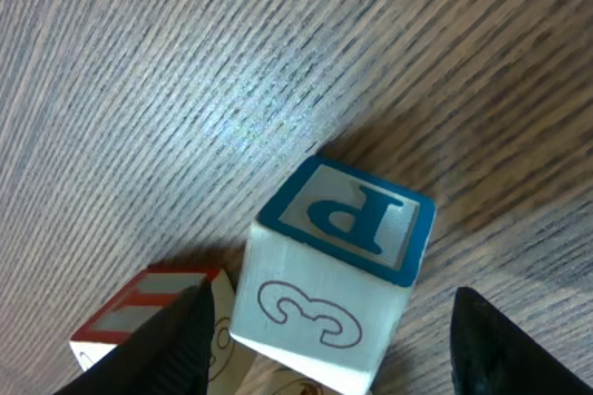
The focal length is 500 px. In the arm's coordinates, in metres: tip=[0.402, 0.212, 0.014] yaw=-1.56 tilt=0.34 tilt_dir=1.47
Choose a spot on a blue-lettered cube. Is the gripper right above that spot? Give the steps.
Blue-lettered cube: at (338, 238)
Spot straight below the gripper: (330, 310)
Gap right in the image ≈ 0.002 m
Gap up in the image ≈ 0.017 m
Image right, in the arm's axes = (cos(yaw), sin(yaw)) = (cos(-1.56), sin(-1.56)) = (0.011, -1.000)
Image up, in the arm's axes = (-sin(yaw), cos(yaw)) = (1.000, 0.011)
Move = gap right × image right + gap up × image up = 0.002 × (0.011, -1.000) + 0.017 × (1.000, 0.011) = (0.017, -0.002) m
Goal = tip + move = (0.402, 0.212) + (0.017, -0.002) = (0.419, 0.210) m
Length of the move = √(0.017² + (-0.002)²) = 0.017 m
Lined up (within 0.02 m)? 0.017 < 0.02, so yes
